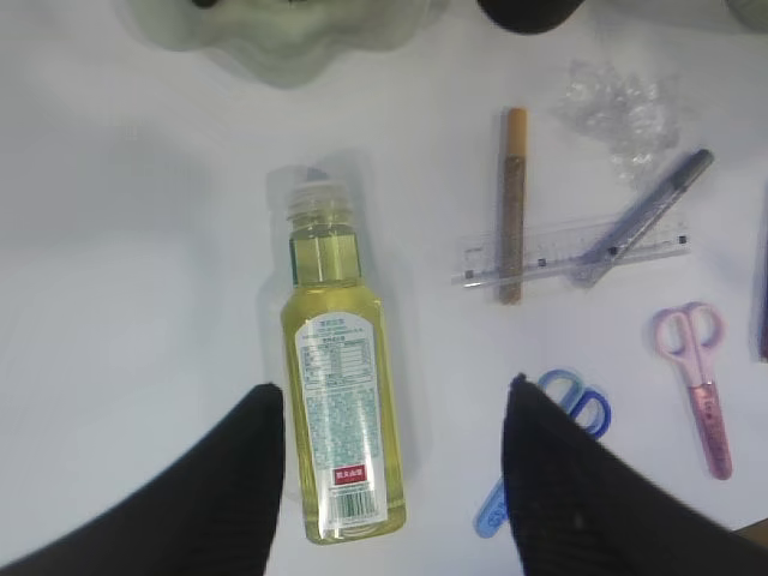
Exercise: find the lateral displacement from the fingertips to the bottle. Use inches. Roughly is fine. Answer: Left by 1 in.
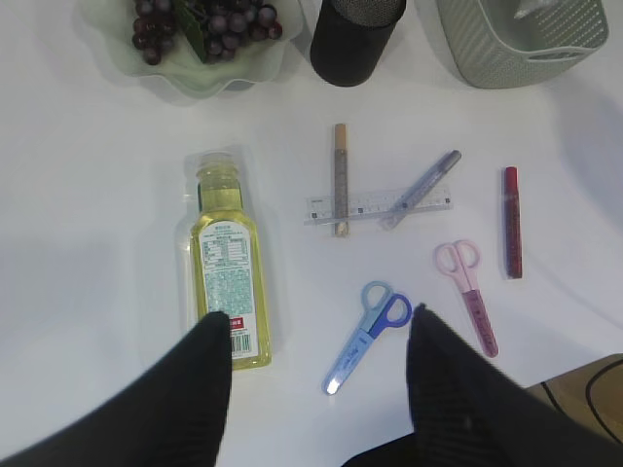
Exercise: find the lateral displacement from the fingertips to the bottle. Use inches. Roughly is fine. Answer: Left by 3 in.
